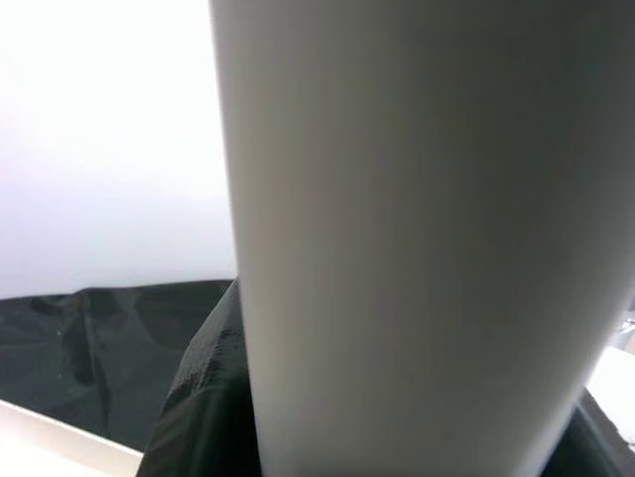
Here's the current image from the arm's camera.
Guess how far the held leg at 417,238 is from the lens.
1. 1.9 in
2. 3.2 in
1.
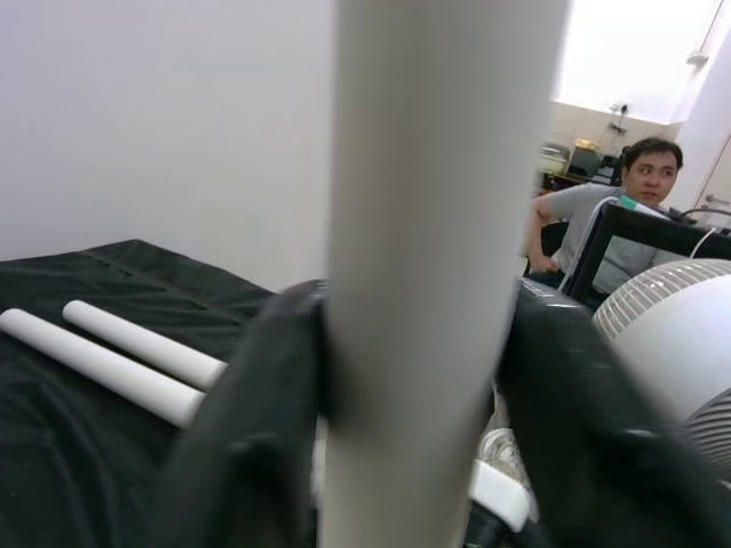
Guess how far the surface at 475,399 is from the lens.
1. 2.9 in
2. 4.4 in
1.
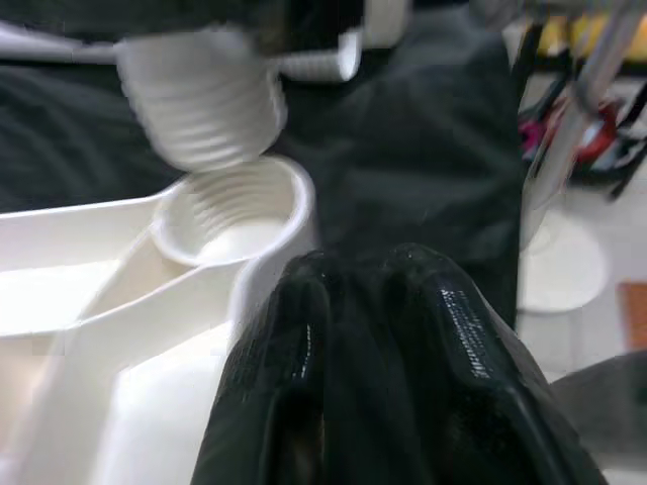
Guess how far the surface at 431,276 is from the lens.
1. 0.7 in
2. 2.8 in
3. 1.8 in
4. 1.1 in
2.
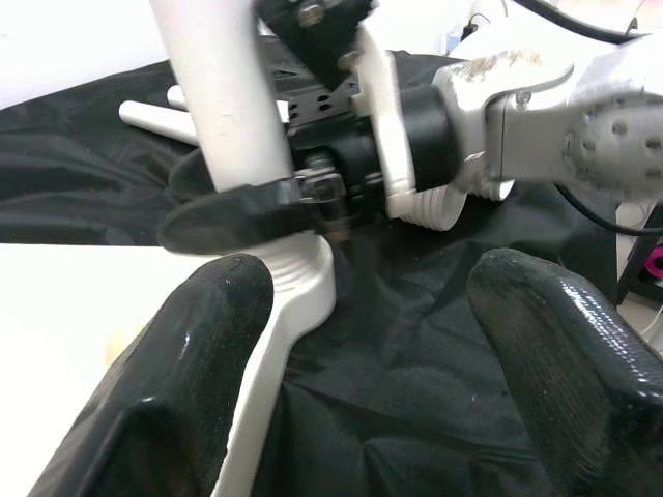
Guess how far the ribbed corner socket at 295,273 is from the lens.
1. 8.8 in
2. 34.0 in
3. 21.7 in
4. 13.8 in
1.
